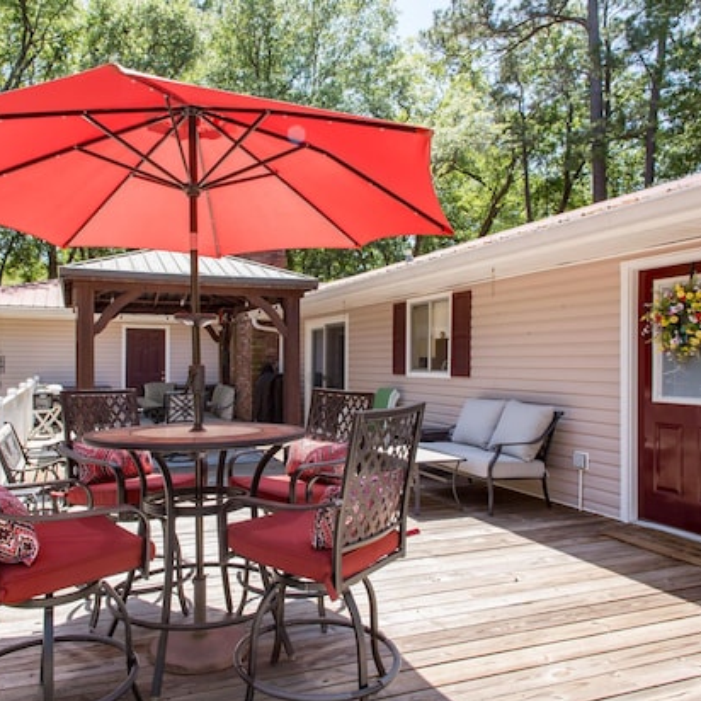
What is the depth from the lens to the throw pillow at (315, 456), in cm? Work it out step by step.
Edges: (286, 457), (345, 457)
Real span across the view ≈ 30.0 cm
Apparent span = 345 − 286 = 59 px
Focal length ≈ 620 px
Depth = focal length × real span / apparent span = 620 × 30.0 / 59 = 315.3 cm
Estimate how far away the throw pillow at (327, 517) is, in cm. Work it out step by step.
Edges: (330, 487), (322, 549)
Real span across the view ≈ 21.4 cm
Apparent span = √((330 − 322)² + (549 − 487)²) = 63 px
Depth = focal length × real span / apparent span = 620 × 21.4 / 63 = 210.6 cm
